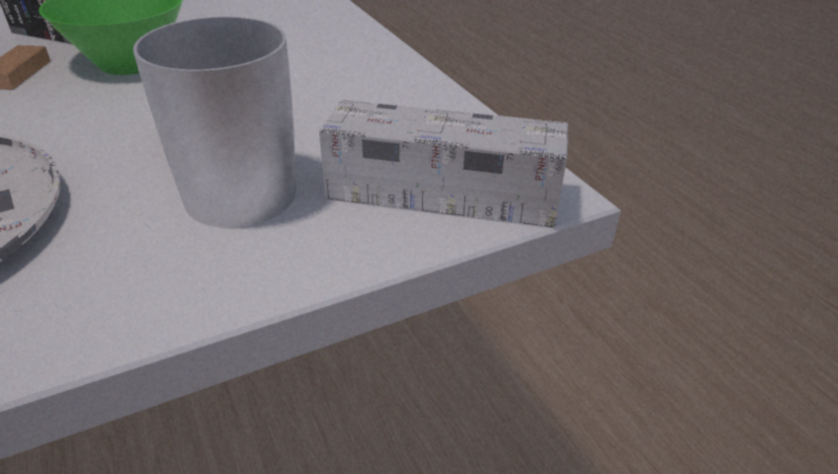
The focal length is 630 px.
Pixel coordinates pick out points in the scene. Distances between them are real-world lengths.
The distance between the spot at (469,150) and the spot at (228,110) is 119 millimeters.
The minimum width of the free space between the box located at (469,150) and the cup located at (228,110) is 14 millimeters.
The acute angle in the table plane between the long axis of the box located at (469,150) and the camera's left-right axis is 11°.
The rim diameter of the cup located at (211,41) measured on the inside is 68 millimeters.
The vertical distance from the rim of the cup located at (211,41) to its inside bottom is 86 millimeters.
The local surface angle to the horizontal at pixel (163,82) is 89°.
